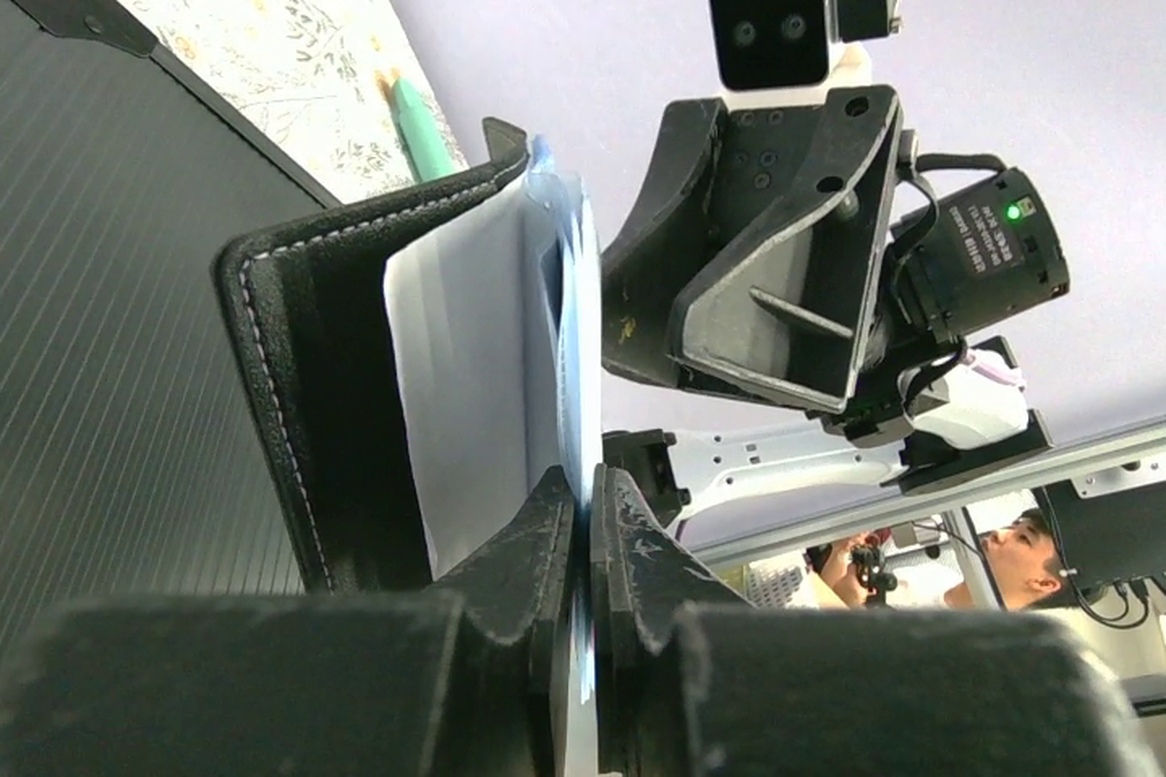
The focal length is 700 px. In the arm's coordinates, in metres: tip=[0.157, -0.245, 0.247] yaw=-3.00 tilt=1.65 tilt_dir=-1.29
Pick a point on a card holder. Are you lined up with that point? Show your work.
Card holder: at (300, 271)
Spot straight below the gripper: (162, 635)
Offset right in the picture ≈ -0.069 m (measured parallel to the ground, though from here the point appears right of the landing spot)
Offset up in the picture ≈ -0.005 m (measured parallel to the ground, though from here the point appears above the landing spot)
Picture right, in the arm's axes = (cos(yaw), sin(yaw)) = (cos(-3.00), sin(-3.00)) = (-0.990, -0.141)
Picture up, in the arm's axes = (-sin(yaw), cos(yaw)) = (0.141, -0.990)
Move = offset right × picture right + offset up × picture up = -0.069 × (-0.990, -0.141) + (-0.005) × (0.141, -0.990) = (0.068, 0.015) m
Target = tip + move = (0.157, -0.245) + (0.068, 0.015) = (0.225, -0.230) m
Distance to move = √(0.068² + 0.015²) = 0.070 m
Lined up (within 0.02 m)? 0.070 ≥ 0.02, so no
